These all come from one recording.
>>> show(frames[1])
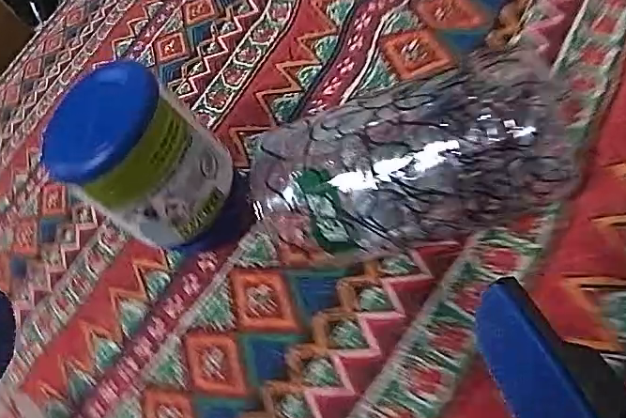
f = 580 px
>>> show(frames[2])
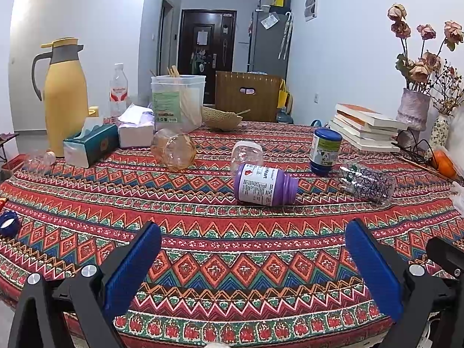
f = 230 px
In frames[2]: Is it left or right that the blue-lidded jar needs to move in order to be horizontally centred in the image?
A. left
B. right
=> A
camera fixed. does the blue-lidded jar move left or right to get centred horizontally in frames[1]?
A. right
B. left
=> A
